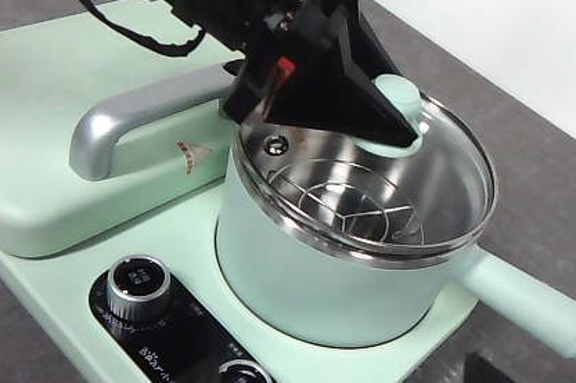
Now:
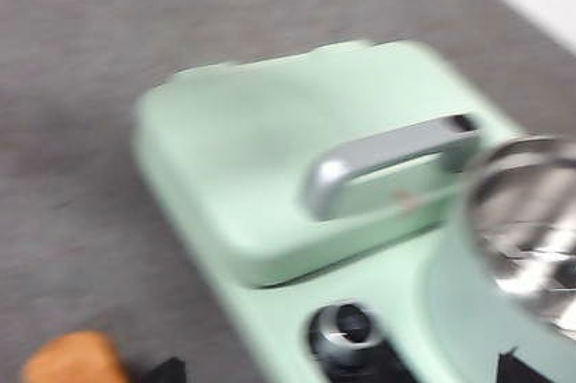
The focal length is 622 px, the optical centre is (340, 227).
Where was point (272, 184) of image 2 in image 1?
[38, 148]
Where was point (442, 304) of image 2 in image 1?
[231, 246]
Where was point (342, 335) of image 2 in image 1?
[129, 290]
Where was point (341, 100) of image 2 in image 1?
[115, 58]
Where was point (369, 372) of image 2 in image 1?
[163, 323]
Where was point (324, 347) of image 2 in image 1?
[111, 305]
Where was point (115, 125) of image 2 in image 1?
out of view
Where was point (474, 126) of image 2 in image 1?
hidden
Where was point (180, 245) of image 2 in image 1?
out of view
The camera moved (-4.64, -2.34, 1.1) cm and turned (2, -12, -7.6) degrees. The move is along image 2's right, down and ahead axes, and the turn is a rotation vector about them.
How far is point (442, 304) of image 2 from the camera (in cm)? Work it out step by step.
In image 1: (231, 246)
Lens distortion: small
Corrected for the turn = (231, 246) rotated by (-2, 12, 7.6) degrees = (359, 262)
Shift in x = 359 - 442 = -83 px
Pixels from centre = 359 - 340 = 19 px
Depth = (focal length · move right - pixels from centre · move ahead) / shift = (622 · (-4.64) - 19 · 1.1) / (-83) = (-2886.08 - 20.9) / (-83) = -2906.98 / (-83) = 35.0 cm
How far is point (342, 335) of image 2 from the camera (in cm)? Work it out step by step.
In image 1: (129, 290)
Lens distortion: small
Corrected for the turn = (129, 290) rotated by (-2, 12, 7.6) degrees = (258, 290)
Shift in x = 258 - 342 = -84 px
Pixels from centre = 258 - 340 = -82 px
Depth = (focal length · move right - pixels from centre · move ahead) / shift = (622 · (-4.64) - (-82) · 1.1) / (-84) = (-2886.08 - (-90.2)) / (-84) = -2795.88 / (-84) = 33.3 cm
